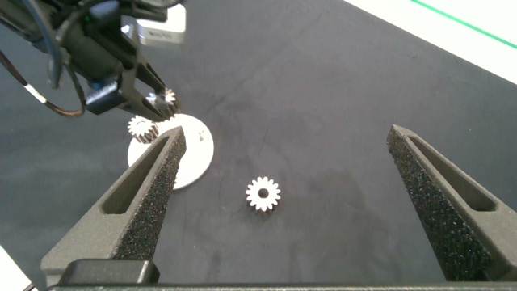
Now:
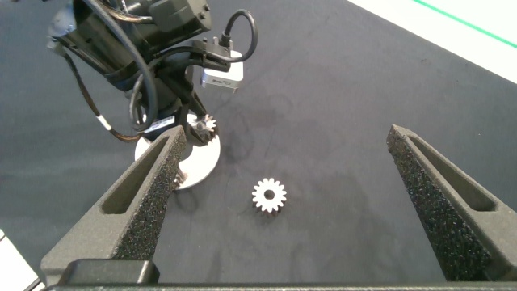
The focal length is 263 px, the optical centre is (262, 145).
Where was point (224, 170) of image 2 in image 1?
[218, 169]
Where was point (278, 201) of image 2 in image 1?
[272, 200]
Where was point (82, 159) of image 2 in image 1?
[74, 161]
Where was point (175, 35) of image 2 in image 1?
moved
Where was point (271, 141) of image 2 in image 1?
[264, 139]
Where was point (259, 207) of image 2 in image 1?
[253, 206]
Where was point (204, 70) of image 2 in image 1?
moved
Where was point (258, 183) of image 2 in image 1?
[252, 182]
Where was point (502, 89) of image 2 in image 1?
[492, 85]
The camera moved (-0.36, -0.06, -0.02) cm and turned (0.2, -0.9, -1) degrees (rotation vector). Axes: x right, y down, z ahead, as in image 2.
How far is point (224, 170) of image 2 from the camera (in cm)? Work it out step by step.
Match in image 1: (218, 169)
Lens distortion: small
With the camera's turn undone = (218, 169) rotated by (-0.2, 0.9, 1) degrees = (222, 169)
Parallax in x = 222 - 224 = -2 px, too small to triangulate
Depth ≈ 42.4 cm
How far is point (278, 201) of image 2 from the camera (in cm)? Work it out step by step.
Match in image 1: (272, 200)
Lens distortion: small
With the camera's turn undone = (272, 200) rotated by (-0.2, 0.9, 1) degrees = (275, 201)
Parallax in x = 275 - 278 = -3 px, too small to triangulate
Depth ≈ 38.7 cm
